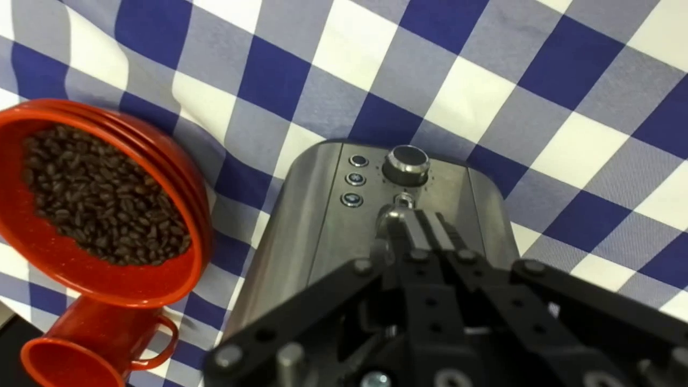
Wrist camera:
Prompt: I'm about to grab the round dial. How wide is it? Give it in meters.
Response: 0.024m

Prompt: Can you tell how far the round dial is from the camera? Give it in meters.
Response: 0.211m

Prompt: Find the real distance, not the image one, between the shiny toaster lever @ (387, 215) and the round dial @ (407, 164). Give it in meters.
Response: 0.039m

